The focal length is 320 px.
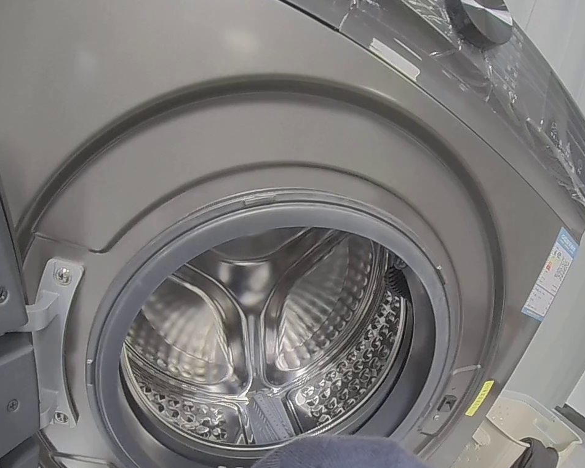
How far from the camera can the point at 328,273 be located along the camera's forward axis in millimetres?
567

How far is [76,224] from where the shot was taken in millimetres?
181

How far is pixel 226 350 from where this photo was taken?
1.763 ft

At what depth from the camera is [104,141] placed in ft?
0.571

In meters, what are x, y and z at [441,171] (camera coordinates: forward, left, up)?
(0.234, -0.114, 0.053)

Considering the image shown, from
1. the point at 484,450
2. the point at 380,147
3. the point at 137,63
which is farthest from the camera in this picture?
the point at 484,450

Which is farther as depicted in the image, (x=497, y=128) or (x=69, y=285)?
(x=497, y=128)

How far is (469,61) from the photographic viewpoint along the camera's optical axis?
0.201 m

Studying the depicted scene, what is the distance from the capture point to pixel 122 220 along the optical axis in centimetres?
18.9

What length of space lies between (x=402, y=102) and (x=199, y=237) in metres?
0.157

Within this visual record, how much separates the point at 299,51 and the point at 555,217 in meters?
0.301

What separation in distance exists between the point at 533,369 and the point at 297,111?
5.940 ft

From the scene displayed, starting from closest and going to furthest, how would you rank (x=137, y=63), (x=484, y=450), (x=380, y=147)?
(x=137, y=63)
(x=380, y=147)
(x=484, y=450)

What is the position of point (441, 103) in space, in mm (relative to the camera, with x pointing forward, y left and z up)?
(211, -102, 98)

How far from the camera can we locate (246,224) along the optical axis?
0.203 meters

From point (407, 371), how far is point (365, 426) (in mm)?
92

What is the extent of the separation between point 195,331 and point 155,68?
43.9 cm

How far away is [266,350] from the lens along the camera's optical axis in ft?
1.814

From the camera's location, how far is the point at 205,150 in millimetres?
194

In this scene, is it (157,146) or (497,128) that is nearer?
(157,146)

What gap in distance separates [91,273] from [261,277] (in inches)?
13.42

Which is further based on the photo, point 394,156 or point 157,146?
point 394,156

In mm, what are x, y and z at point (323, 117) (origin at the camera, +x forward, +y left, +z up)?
(206, -18, 75)
